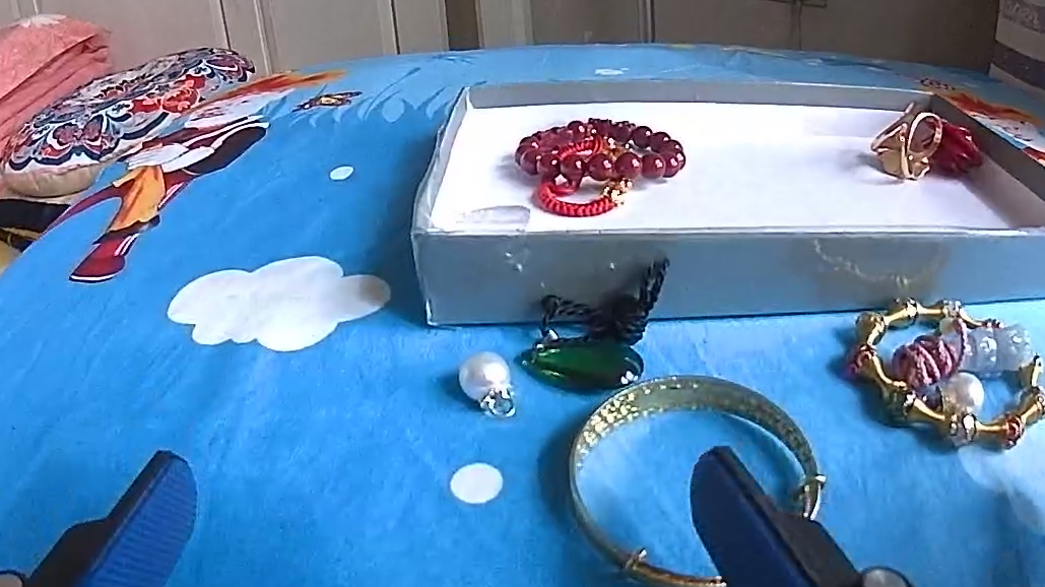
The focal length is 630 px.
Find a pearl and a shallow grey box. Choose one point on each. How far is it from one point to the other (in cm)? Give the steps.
Pearl: at (484, 377), depth ≈ 16.6 cm
Shallow grey box: at (762, 268), depth ≈ 17.4 cm
Difference across the image ≈ 9.1 cm
Depth difference = 17.4 − 16.6 = 0.8 cm
Total distance = √(difference across the image² + depth difference²) = √(9.1² + 0.8²) = 9.1 cm
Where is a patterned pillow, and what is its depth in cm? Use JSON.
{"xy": [122, 116], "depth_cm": 63.7}
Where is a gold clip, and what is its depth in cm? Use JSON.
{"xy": [909, 141], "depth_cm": 25.4}
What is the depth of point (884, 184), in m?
0.249
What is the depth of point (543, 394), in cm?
17.1
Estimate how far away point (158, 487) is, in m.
0.098
